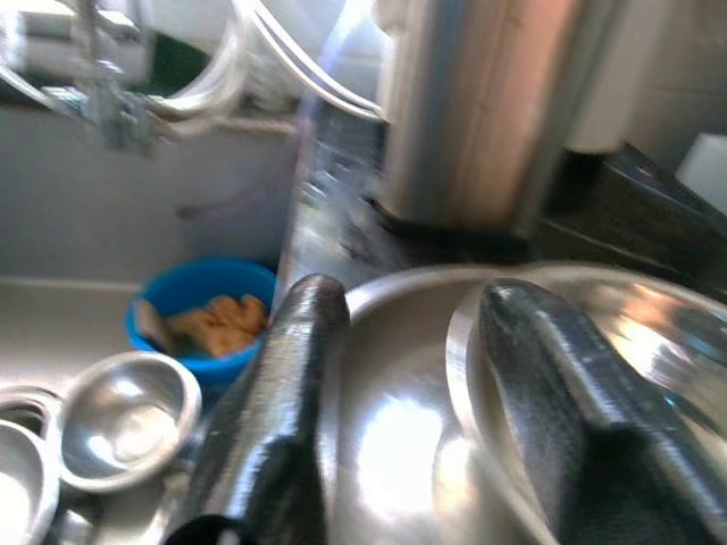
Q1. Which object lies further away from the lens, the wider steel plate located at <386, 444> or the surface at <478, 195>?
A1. The surface at <478, 195>.

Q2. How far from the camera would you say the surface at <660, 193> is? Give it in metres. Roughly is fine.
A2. 0.39 metres.

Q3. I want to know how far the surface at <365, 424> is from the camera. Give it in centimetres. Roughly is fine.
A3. 18 centimetres.

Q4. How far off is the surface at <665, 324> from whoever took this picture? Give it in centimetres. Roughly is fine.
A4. 19 centimetres.

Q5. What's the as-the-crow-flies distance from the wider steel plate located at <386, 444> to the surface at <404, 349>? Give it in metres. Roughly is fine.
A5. 0.04 metres.

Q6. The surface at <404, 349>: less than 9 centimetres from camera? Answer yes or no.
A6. No.

